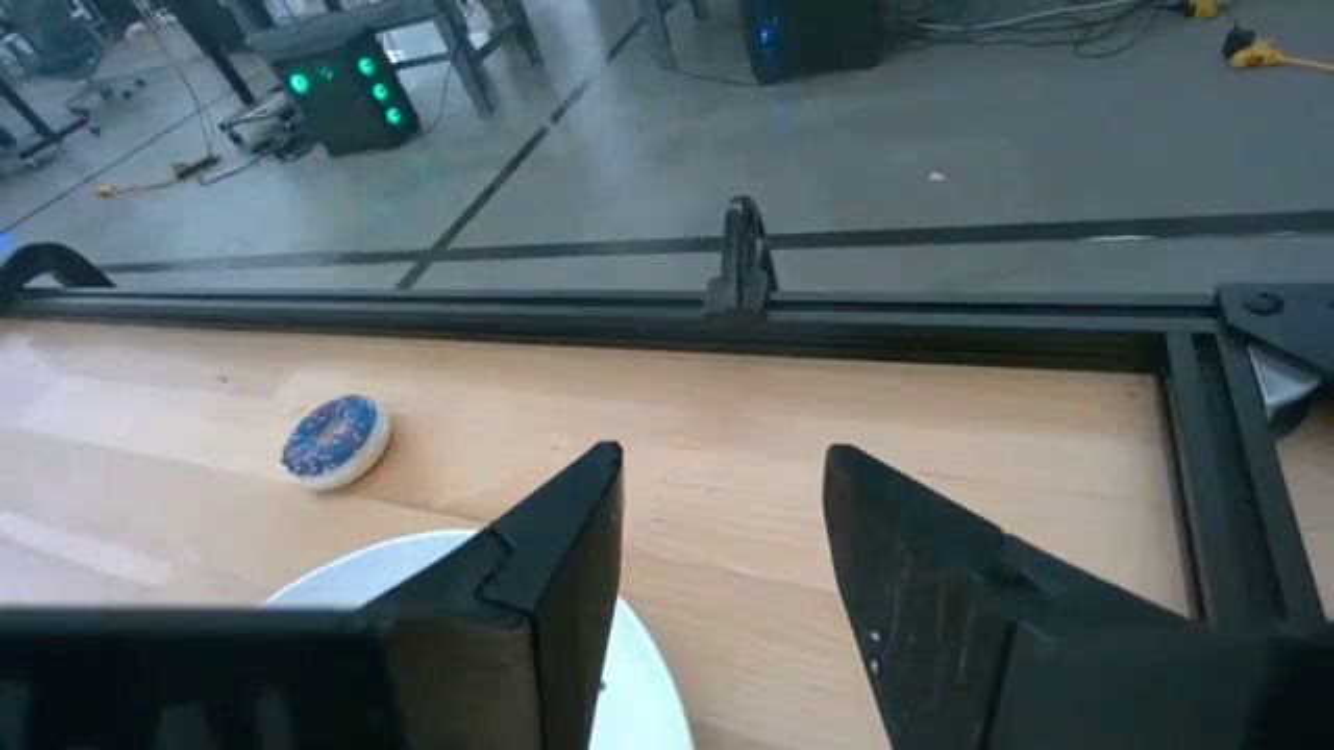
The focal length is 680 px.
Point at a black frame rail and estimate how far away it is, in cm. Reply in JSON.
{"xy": [1182, 340], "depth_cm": 21.5}
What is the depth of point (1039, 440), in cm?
22.4
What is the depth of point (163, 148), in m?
3.963
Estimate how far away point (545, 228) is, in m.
2.250
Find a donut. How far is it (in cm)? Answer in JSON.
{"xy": [340, 436], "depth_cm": 30.7}
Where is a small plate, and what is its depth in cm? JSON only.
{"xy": [640, 715], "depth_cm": 17.1}
